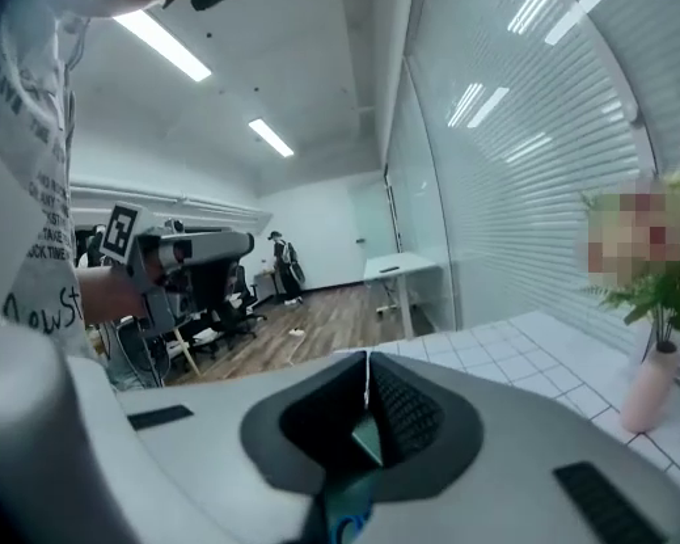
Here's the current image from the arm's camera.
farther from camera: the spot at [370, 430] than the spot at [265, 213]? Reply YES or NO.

NO.

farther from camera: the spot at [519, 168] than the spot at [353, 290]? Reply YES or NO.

NO.

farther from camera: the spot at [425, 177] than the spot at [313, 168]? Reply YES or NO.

NO.

